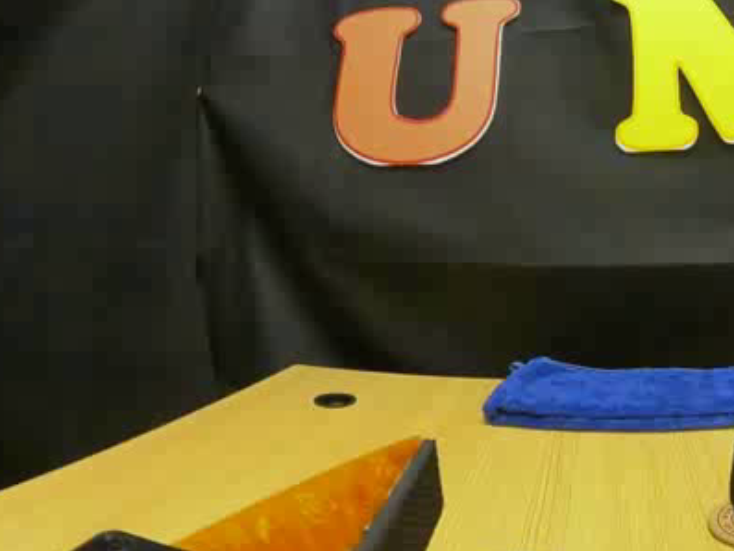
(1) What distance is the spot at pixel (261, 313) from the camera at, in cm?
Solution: 97.7 centimetres
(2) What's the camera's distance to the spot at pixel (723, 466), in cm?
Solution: 41.2 centimetres
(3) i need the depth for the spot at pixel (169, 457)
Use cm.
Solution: 53.2 centimetres
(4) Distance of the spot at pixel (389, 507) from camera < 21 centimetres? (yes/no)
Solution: yes
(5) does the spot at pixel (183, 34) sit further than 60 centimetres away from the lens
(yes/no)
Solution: yes
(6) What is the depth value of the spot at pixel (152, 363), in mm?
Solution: 902 millimetres
